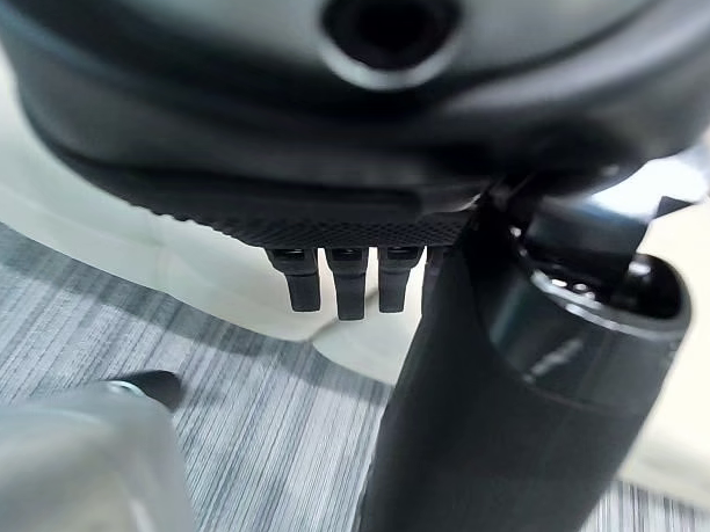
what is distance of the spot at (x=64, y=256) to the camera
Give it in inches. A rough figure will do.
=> 22 inches.
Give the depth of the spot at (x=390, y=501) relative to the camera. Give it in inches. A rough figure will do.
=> It's 3 inches away.
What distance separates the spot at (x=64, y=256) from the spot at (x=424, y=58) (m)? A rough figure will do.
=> They're about 0.68 metres apart.
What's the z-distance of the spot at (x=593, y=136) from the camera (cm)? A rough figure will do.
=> 5 centimetres or so.
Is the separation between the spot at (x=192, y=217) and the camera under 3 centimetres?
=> No.
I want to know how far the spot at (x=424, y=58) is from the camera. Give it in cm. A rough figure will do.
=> 5 centimetres from the camera.
